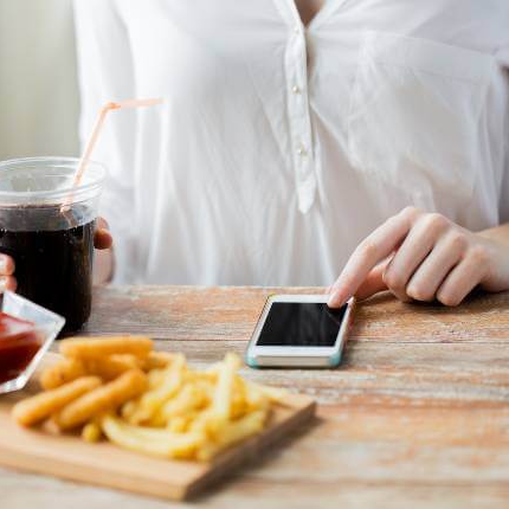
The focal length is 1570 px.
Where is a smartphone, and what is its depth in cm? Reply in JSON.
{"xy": [300, 333], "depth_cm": 103.6}
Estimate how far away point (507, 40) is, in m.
1.269
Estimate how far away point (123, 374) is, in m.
0.913
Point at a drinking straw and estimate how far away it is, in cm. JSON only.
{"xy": [96, 137], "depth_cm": 109.6}
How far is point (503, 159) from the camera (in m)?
1.352
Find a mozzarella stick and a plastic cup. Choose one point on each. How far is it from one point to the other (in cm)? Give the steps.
Mozzarella stick: at (102, 399), depth ≈ 88.9 cm
Plastic cup: at (44, 229), depth ≈ 103.8 cm
Gap across the image ≈ 11.3 cm
Depth gap = 103.8 − 88.9 = 14.9 cm
Total distance = √(gap across the image² + depth gap²) = √(11.3² + 14.9²) = 18.7 cm
